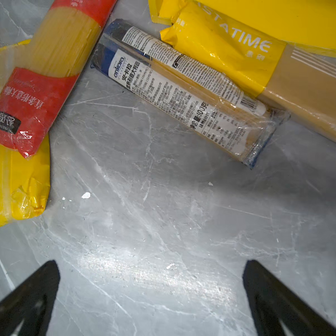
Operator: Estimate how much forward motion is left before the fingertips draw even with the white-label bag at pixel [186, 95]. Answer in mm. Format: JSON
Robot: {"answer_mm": 185}
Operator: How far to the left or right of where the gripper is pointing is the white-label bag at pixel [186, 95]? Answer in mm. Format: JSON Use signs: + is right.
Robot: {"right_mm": 50}
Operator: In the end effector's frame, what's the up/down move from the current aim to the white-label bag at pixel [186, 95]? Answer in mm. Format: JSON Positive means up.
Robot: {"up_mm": 50}
